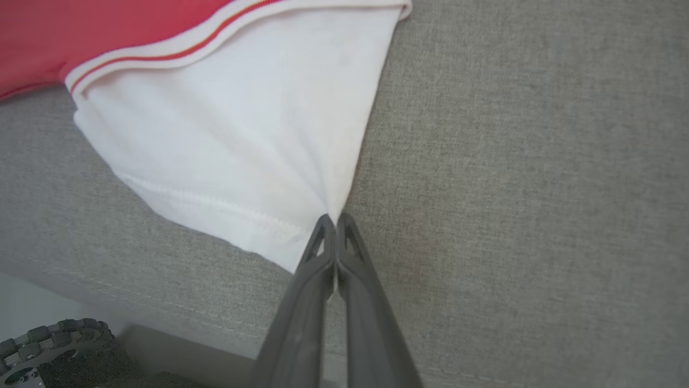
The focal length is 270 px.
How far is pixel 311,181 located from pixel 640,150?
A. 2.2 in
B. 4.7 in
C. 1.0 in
B

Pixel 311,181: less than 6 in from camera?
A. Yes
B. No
A

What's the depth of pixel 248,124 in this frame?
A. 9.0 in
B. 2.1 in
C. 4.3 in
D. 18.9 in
C

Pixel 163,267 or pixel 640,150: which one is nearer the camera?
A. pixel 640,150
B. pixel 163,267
A

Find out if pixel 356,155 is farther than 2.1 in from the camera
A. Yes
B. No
A

